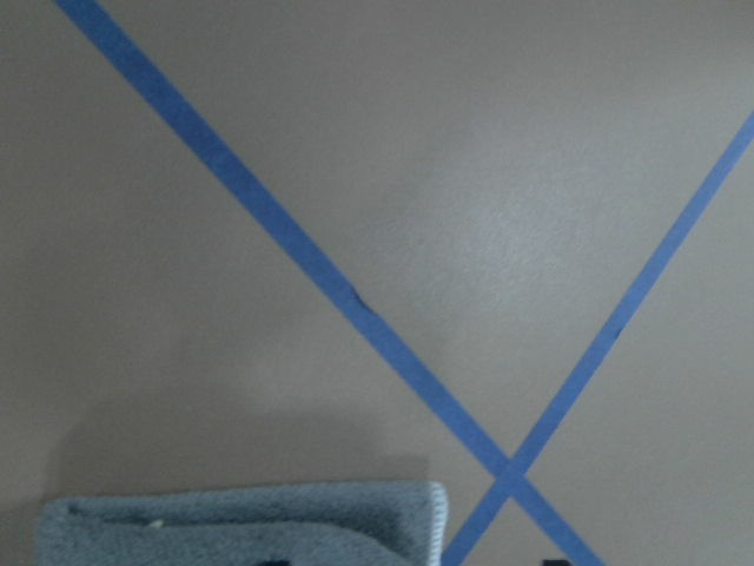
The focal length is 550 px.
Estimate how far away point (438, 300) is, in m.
0.220
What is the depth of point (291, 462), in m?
0.193
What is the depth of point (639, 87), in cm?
27.1
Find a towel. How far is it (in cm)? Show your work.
Location: (375, 524)
Endpoints: (38, 524), (444, 524)
Size in pixels = 444 - 38 = 406 px
Real size ≈ 14.0 cm
Distance from the camera = focal length * real size / size in pixels = 550 * 14.0 / 406 = 19.0 cm
